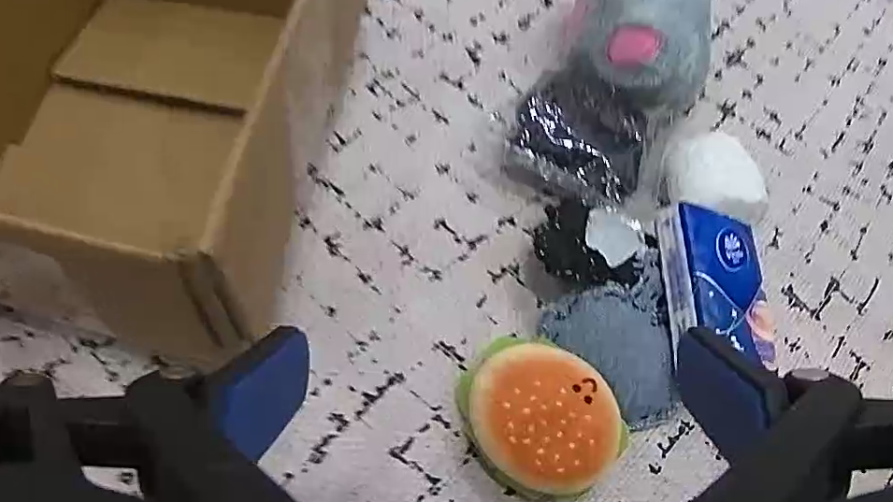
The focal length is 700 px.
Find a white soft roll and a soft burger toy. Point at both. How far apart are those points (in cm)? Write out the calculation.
White soft roll: pixel (708, 169), depth ≈ 29.7 cm
Soft burger toy: pixel (541, 419), depth ≈ 22.4 cm
Offset in the image plane ≈ 11.5 cm
Depth offset = 29.7 - 22.4 = 7.3 cm
Distance = √(offset in the image plane² + depth offset²) = √(11.5² + 7.3²) = 13.6 cm
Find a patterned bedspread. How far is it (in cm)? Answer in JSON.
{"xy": [885, 119], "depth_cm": 39.0}
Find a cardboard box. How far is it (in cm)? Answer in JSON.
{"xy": [90, 140], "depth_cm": 28.5}
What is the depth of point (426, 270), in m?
0.282
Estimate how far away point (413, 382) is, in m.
0.253
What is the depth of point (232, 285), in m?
0.191
